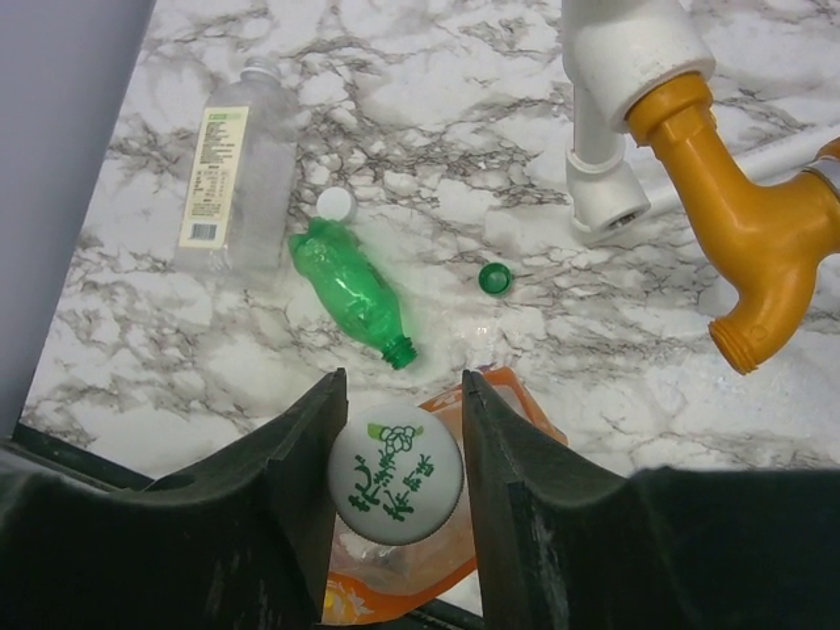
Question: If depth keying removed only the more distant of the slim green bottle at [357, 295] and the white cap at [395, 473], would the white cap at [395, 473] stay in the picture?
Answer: yes

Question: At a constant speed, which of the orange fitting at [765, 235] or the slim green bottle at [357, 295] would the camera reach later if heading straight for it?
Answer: the slim green bottle

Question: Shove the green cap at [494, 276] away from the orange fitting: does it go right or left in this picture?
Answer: left

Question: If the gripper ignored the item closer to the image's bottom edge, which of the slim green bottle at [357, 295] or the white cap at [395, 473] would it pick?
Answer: the slim green bottle

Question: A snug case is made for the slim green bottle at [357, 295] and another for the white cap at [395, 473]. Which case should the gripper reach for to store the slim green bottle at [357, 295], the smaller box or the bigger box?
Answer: the bigger box

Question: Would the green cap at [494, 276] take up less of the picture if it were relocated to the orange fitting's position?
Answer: no

